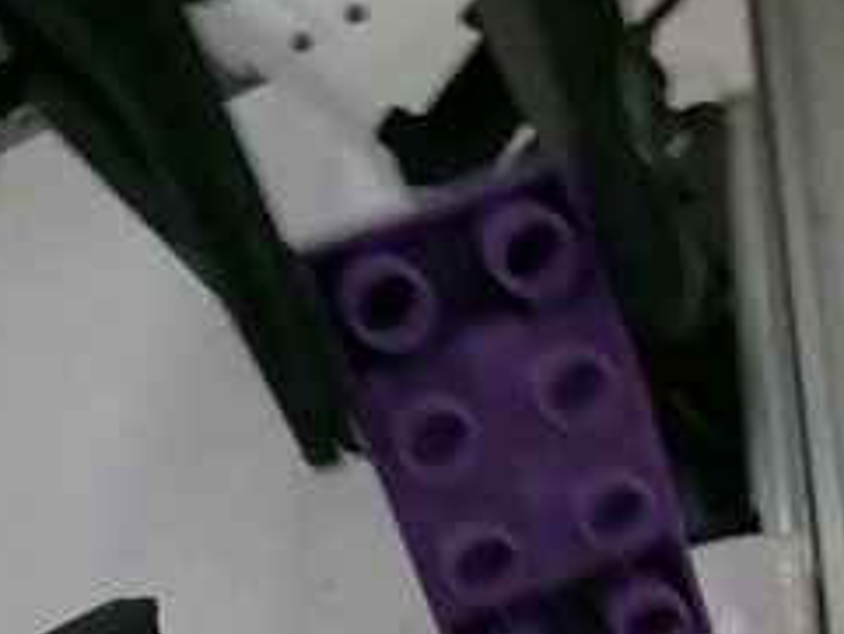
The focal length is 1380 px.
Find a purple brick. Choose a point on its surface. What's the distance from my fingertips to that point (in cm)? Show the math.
Where the fingertips would meet: at (515, 632), depth: about 14.9 cm
Purple brick: at (488, 369), depth: about 14.9 cm
Ahead = object depth - fingertip depth = 14.9 - 14.9 = 0.0 cm
Right of the fingertips: about -0.3 cm
Down from the fingertips: about -2.8 cm
Straight-line distance = sqrt(ahead^2 + right^2 + down^2) = sqrt(0.0^2 + (-0.3)^2 + (-2.8)^2) = 2.8 cm
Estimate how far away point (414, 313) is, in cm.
14.4
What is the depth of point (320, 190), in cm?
66.8
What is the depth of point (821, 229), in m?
0.533
